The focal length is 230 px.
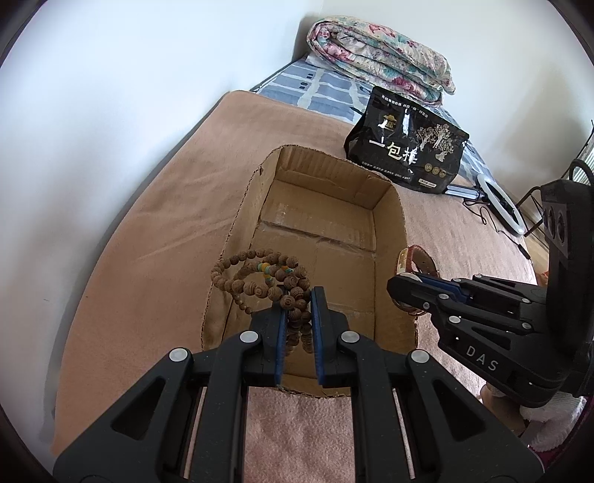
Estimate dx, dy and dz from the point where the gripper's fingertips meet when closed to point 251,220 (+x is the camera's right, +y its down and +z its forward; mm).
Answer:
(-50, -49, 116)

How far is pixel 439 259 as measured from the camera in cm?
31.7

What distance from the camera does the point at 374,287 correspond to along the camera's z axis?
0.856 feet

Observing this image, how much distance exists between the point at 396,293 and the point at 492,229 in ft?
1.687

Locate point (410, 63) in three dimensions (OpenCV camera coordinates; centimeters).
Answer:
(51.2, -77.5, 73.1)

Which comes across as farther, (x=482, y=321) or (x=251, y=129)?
(x=251, y=129)

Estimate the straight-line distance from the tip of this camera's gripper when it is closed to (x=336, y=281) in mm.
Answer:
130

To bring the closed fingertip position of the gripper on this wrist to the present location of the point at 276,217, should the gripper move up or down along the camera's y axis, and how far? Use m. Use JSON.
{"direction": "up", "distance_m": 0.055}

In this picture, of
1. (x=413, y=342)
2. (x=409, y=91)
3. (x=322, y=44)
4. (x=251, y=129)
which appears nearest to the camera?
(x=413, y=342)

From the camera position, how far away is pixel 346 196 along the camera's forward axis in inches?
12.68

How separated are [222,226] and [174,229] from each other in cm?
5.9

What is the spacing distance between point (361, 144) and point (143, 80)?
0.348 m

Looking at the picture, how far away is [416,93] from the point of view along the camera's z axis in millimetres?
845

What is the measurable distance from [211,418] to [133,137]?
316 mm

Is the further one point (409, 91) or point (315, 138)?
point (409, 91)

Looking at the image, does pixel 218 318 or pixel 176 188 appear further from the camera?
pixel 176 188

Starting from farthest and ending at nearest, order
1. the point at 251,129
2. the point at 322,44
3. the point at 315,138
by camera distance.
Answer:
the point at 322,44 > the point at 315,138 > the point at 251,129

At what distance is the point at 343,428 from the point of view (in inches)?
6.48

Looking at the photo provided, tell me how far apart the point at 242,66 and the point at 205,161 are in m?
0.328

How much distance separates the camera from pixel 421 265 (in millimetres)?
180

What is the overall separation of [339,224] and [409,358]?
242 mm

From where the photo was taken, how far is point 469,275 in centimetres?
31.8

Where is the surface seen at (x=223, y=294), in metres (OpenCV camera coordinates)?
(-0.063, 0.051, 0.182)

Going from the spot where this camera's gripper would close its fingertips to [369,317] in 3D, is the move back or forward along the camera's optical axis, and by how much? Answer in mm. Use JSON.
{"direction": "forward", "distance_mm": 104}

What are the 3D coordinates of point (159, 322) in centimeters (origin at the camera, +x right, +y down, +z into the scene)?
(-13.5, 8.6, 18.2)

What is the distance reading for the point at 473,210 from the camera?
446 millimetres

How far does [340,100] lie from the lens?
616mm
